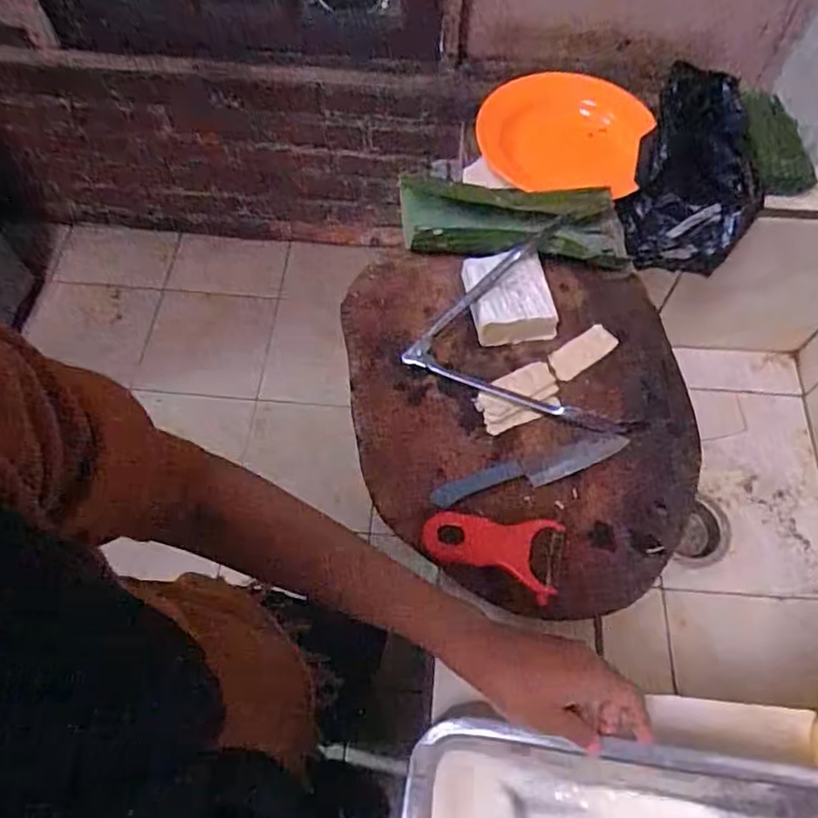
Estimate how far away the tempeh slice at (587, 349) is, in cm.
61.5
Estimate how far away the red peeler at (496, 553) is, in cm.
52.6
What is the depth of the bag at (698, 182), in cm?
72.7
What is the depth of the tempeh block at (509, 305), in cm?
62.3
